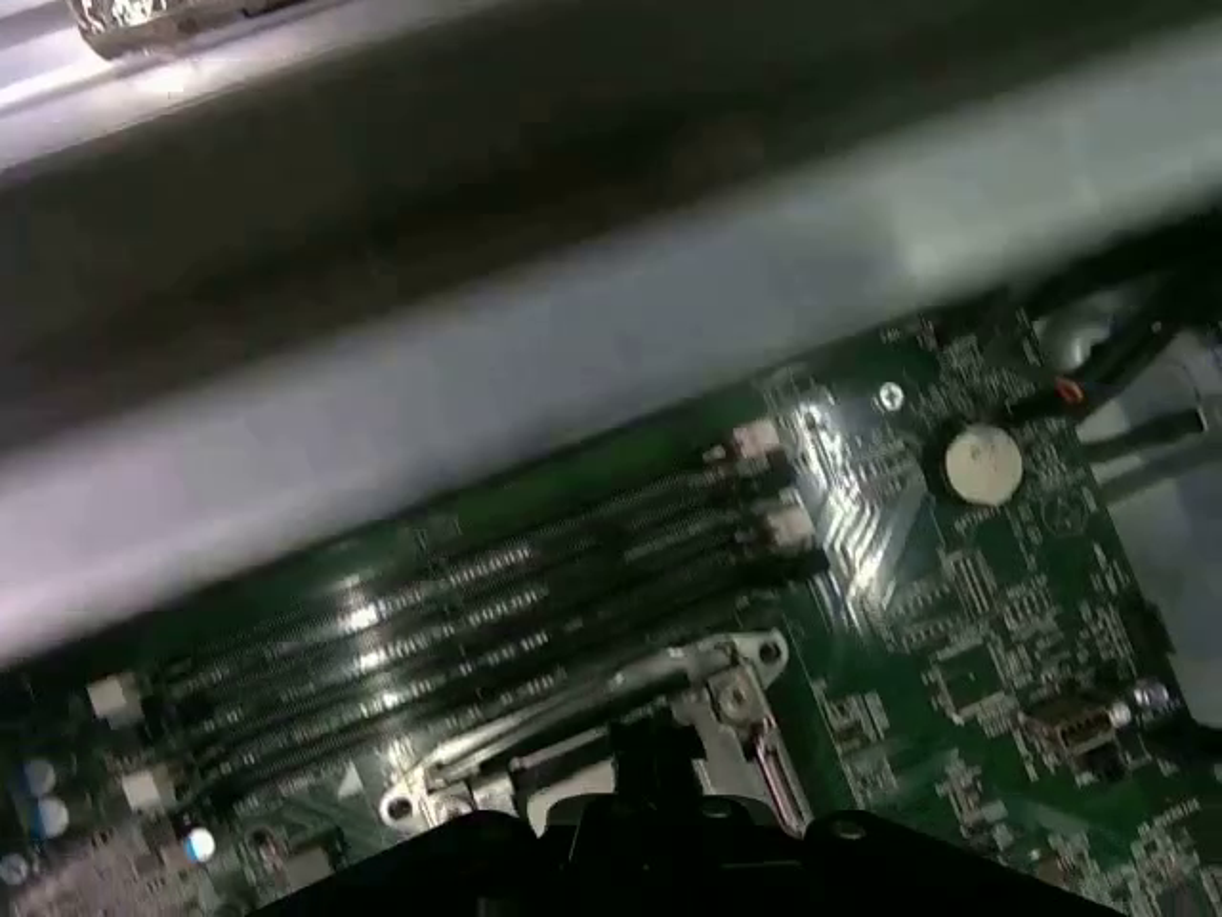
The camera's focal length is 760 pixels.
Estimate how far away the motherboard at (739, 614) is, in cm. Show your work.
Actual size ≈ 24.7 cm
Endpoints: (143, 616), (1155, 614)
Size in the image = sqrt((1155 - 143)^2 + (616 - 614)^2) = 1012 px
Depth = focal length * actual size / size in the image = 760 * 24.7 / 1012 = 18.5 cm
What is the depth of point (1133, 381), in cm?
21.5
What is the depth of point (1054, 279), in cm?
21.3
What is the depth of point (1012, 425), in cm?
19.2
